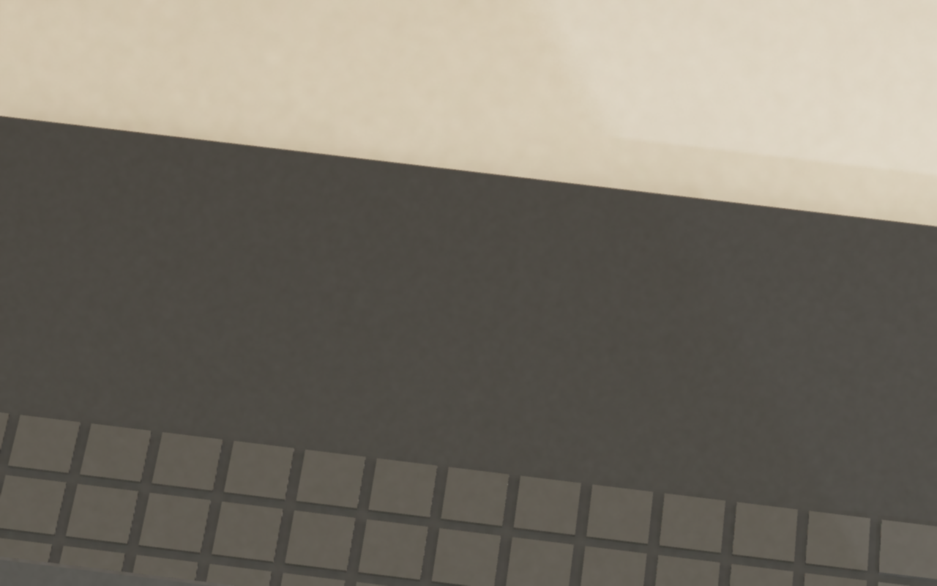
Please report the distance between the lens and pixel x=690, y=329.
Its depth is about 878 mm.
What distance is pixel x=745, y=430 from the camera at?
Around 859 mm.
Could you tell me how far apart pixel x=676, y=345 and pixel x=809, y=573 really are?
It comes to 78 mm.
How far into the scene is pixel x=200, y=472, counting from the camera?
Depth: 844 mm.
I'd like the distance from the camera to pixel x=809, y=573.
About 832 mm.
